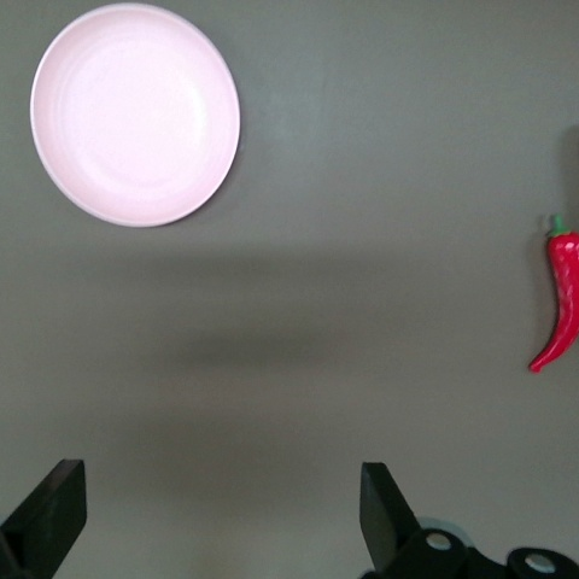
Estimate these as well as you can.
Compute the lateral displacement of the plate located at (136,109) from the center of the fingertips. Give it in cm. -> left by 10.5 centimeters
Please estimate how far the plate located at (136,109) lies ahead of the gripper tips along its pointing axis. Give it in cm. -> 31.0 centimeters
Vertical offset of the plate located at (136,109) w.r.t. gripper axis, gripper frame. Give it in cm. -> up by 21.7 centimeters
